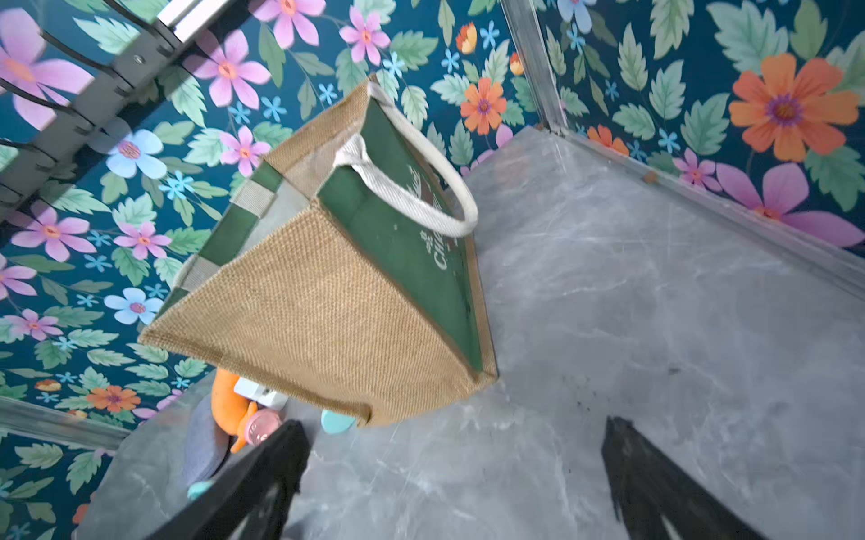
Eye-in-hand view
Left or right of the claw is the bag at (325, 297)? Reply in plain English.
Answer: Confirmed: left.
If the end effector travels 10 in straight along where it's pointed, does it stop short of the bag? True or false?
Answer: false
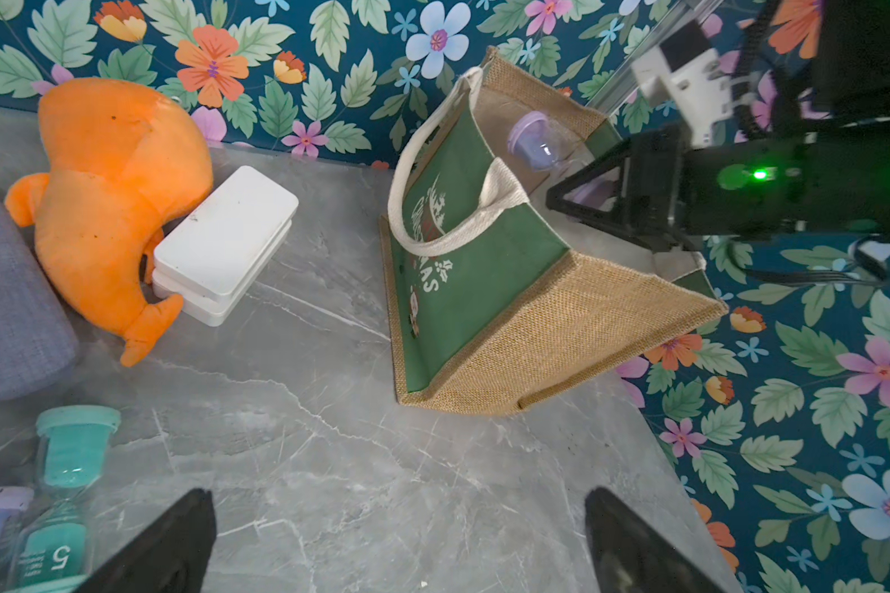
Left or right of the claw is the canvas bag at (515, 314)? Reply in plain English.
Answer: Confirmed: right.
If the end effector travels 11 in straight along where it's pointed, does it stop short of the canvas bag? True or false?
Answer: false
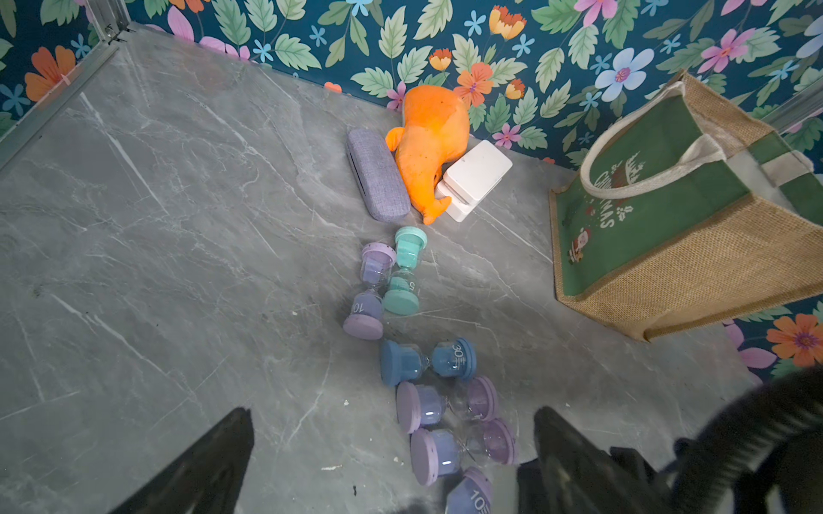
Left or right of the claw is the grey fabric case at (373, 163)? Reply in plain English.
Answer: Confirmed: left.
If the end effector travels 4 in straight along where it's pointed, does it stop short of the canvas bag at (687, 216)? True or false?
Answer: true
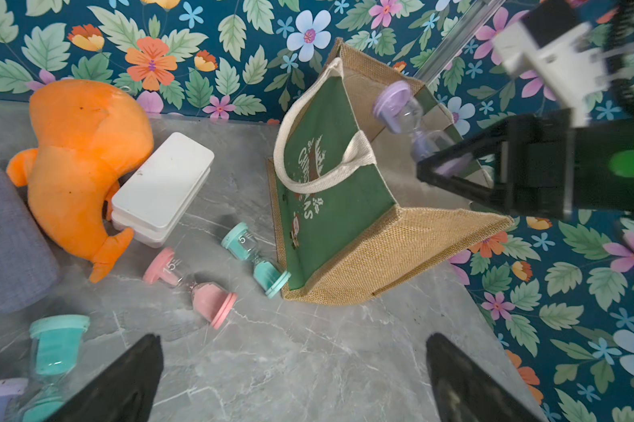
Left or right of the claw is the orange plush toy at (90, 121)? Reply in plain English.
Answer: Confirmed: left.
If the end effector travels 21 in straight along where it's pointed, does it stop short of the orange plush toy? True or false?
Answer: false
